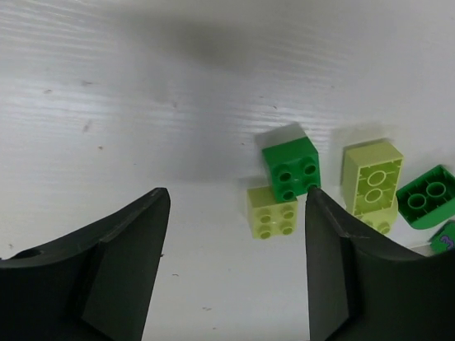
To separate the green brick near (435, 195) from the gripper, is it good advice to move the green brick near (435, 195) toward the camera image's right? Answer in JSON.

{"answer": "yes"}

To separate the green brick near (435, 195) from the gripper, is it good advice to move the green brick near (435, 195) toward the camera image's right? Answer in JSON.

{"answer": "yes"}

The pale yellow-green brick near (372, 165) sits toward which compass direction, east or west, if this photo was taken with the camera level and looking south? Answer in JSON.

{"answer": "west"}

